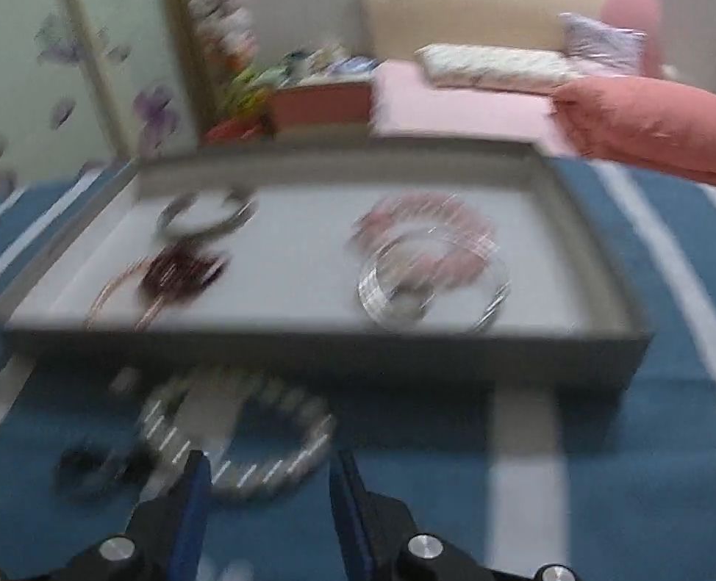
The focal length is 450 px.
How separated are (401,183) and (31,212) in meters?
0.37

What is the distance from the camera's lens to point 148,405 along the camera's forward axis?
17.4 cm

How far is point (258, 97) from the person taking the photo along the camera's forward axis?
1.92 meters

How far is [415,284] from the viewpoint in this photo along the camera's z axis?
0.23m

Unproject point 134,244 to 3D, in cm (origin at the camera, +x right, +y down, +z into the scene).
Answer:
(-15.5, -3.6, 28.9)

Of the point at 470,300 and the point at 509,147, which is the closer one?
the point at 470,300

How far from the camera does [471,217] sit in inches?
10.54

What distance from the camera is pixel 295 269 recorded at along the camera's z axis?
24.8 centimetres

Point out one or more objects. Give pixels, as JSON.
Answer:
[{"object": "white pearl bracelet", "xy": [236, 441]}]

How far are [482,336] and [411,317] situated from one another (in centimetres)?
5.8

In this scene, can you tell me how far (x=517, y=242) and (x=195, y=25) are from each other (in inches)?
84.33

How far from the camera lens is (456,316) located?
212mm

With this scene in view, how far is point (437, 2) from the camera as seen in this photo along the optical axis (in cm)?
174.0

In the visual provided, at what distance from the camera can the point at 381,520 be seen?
0.263 ft

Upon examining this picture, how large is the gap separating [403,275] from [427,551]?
174 mm

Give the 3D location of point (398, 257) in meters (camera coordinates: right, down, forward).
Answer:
(0.022, -0.018, 0.245)

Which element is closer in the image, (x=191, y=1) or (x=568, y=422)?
(x=568, y=422)

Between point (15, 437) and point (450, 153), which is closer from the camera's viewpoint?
point (15, 437)
